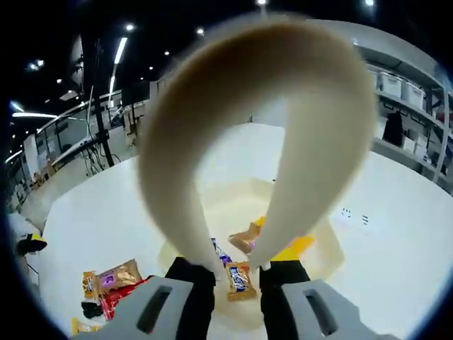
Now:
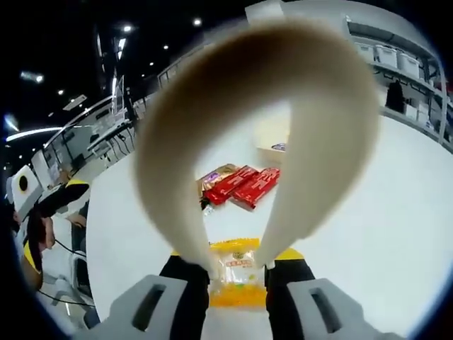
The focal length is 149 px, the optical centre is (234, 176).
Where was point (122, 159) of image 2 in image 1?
[78, 185]
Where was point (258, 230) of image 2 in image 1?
out of view
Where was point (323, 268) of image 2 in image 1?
out of view
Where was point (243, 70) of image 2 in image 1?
on the gripper
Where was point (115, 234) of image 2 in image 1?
out of view
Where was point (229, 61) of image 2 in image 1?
on the gripper
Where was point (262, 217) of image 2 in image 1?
out of view
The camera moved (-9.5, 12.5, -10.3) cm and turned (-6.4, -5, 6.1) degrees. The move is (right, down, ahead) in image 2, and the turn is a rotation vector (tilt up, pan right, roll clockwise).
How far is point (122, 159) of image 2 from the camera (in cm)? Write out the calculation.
Match in image 1: (78, 185)
Lens distortion: too large to triangulate
Depth ~ 47.8 cm
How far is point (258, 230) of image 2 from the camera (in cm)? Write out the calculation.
Match in image 1: out of view, so can't triangulate
Depth ~ 16.4 cm
